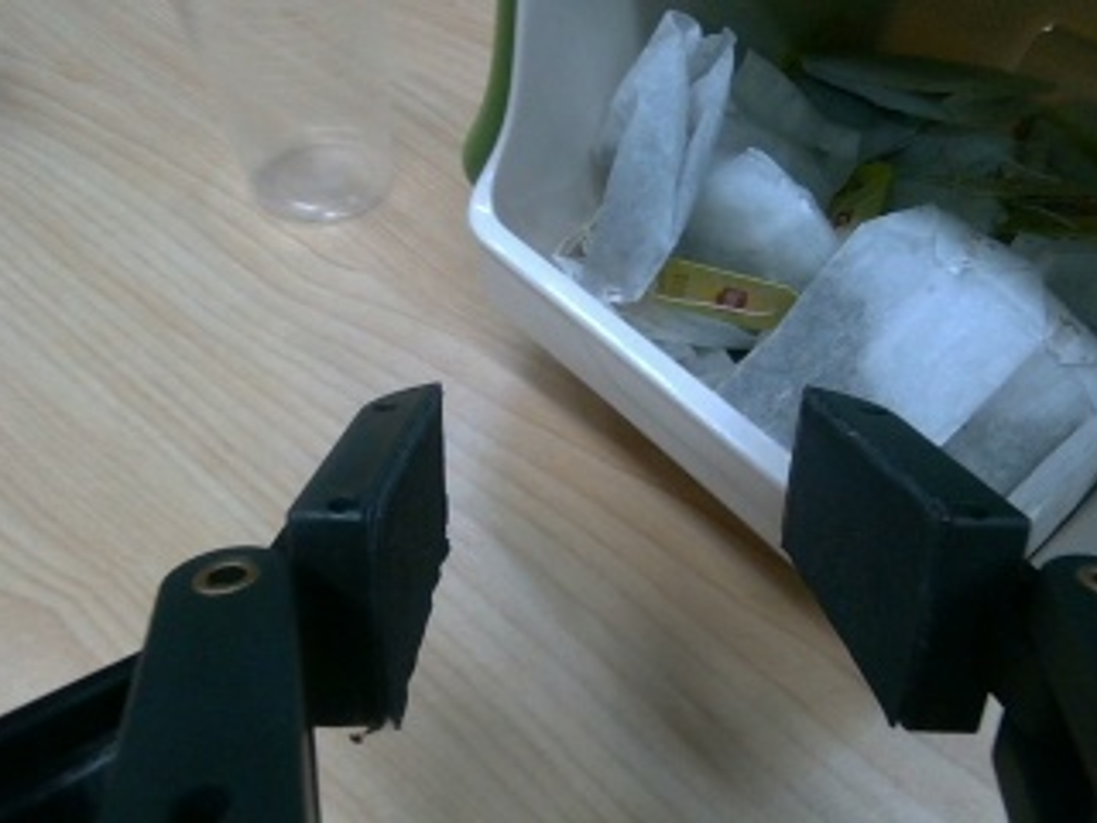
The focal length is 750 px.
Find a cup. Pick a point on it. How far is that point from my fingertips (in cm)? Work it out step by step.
Where the fingertips would meet: at (602, 454), depth ≈ 11.2 cm
Cup: at (296, 53), depth ≈ 19.6 cm
Ahead = object depth - fingertip depth = 19.6 - 11.2 = 8.4 cm
Right of the fingertips ≈ -7.4 cm
Down from the fingertips ≈ -10.1 cm
Straight-line distance = √(ahead² + right² + down²) = √(8.4² + (-7.4)² + (-10.1)²) = 15.1 cm
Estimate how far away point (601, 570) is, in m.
0.18
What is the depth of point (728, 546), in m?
0.18
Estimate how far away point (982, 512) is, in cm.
6.9
